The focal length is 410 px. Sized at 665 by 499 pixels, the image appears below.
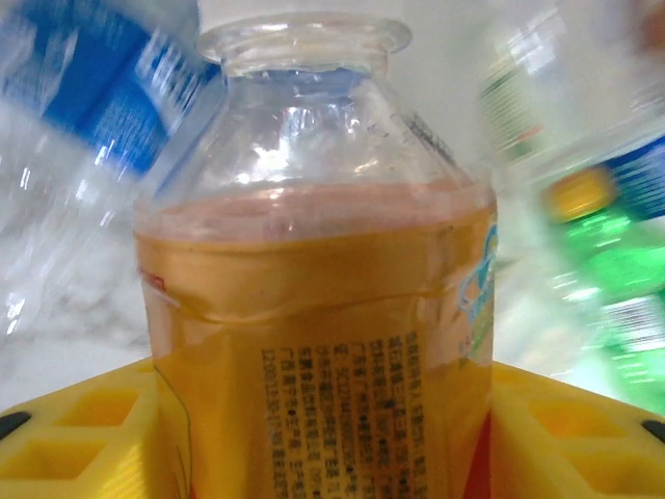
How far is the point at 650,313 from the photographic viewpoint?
0.672ft

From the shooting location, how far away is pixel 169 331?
0.060 metres

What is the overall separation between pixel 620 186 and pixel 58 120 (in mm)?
265

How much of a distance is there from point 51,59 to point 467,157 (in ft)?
0.648

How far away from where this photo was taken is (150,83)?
0.484ft

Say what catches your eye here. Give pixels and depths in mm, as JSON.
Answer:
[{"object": "orange label", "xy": [313, 313], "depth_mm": 55}]

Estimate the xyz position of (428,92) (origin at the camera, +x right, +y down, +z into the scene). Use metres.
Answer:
(0.054, -0.087, 0.225)

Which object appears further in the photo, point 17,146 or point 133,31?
point 17,146

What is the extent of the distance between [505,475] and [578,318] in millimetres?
236

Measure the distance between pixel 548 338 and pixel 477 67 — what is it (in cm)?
17.0

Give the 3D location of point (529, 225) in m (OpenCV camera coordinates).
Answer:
(0.122, -0.014, 0.250)

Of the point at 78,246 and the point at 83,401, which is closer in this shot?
the point at 83,401

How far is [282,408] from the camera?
0.054 metres

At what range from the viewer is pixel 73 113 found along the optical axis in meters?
0.142

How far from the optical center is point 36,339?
0.181 meters

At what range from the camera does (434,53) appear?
0.220 meters

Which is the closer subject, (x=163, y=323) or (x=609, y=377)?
(x=163, y=323)

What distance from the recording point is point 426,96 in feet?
0.740
